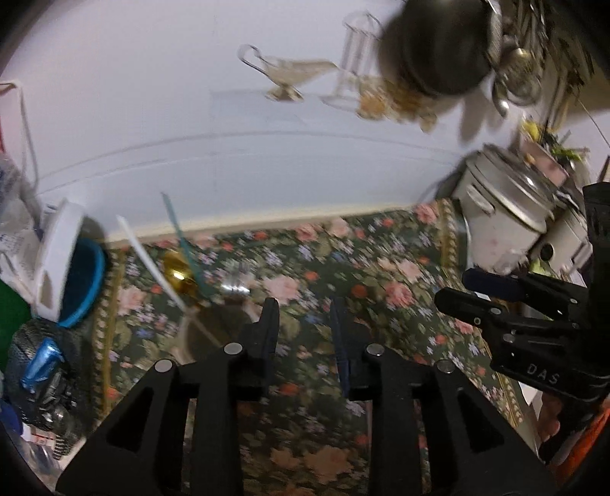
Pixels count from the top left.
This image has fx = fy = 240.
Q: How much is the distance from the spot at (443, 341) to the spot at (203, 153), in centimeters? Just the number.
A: 49.2
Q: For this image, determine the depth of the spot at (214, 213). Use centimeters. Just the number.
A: 38.5
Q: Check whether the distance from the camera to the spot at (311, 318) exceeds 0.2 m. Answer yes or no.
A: yes
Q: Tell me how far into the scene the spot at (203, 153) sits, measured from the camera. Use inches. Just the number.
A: 11.8
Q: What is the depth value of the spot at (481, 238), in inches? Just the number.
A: 15.5
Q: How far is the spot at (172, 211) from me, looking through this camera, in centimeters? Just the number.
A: 35.0
